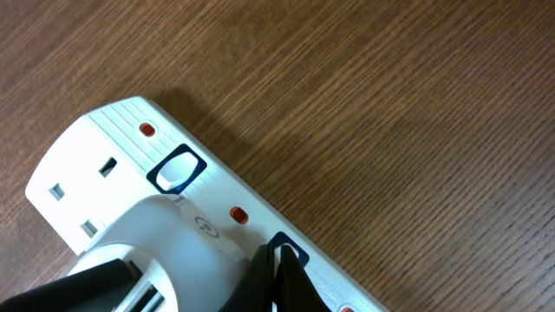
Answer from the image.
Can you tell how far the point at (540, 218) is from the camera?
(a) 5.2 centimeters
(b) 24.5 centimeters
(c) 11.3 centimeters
(c)
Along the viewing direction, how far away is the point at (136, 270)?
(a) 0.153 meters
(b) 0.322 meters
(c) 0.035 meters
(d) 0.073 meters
(d)
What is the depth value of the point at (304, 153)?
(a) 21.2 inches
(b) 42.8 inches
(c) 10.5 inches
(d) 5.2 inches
(d)
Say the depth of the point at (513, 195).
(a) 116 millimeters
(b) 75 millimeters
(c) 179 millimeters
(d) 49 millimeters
(a)
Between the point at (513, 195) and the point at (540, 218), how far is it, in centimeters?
1.3 centimeters
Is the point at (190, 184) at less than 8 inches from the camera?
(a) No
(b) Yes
(b)
